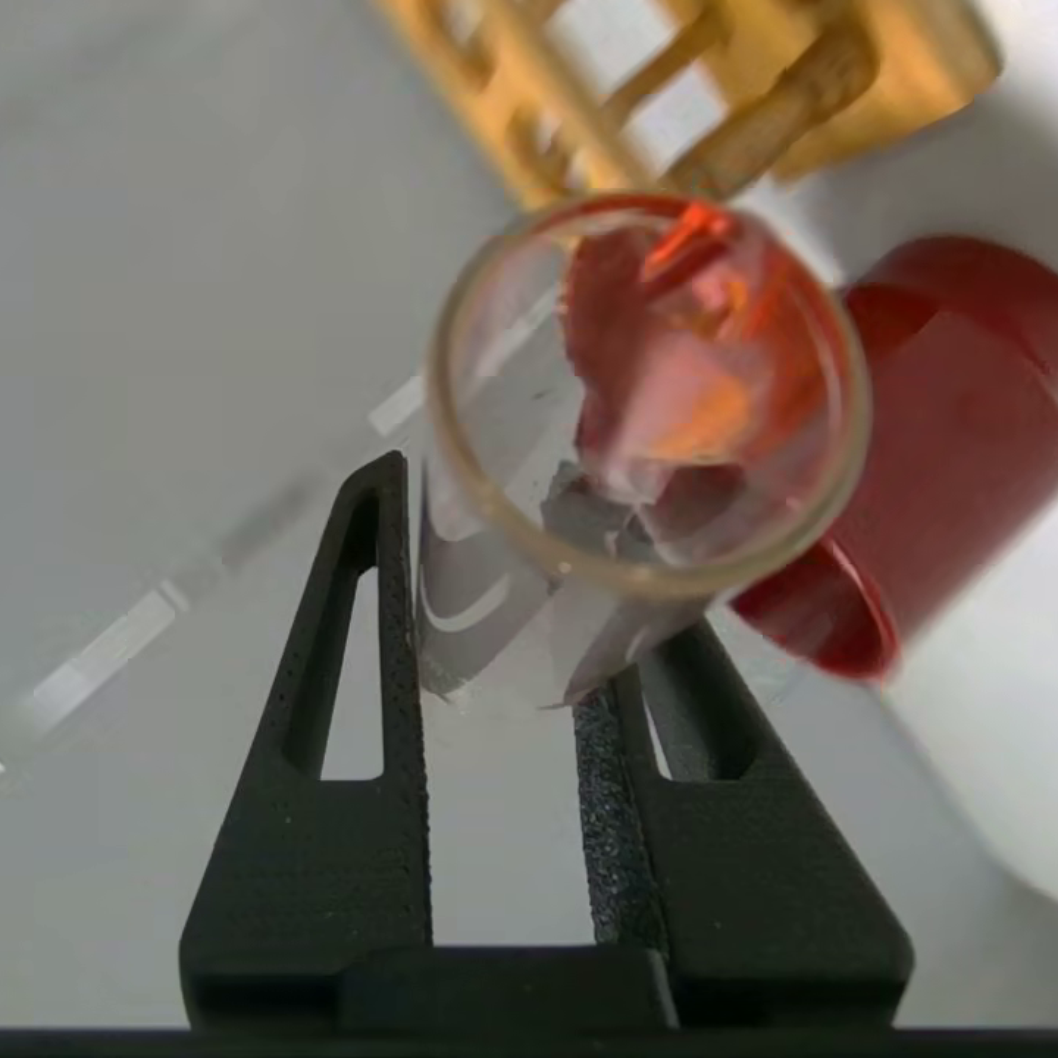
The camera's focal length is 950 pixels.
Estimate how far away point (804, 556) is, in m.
0.265
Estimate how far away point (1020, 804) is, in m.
0.425
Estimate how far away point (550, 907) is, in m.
0.442
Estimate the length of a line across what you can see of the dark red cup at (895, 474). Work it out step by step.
Physical size: about 11.3 cm
Edges: (776, 644), (1043, 264)
Size in the image = sqrt((1043 - 776)^2 + (644 - 264)^2) = 464 px
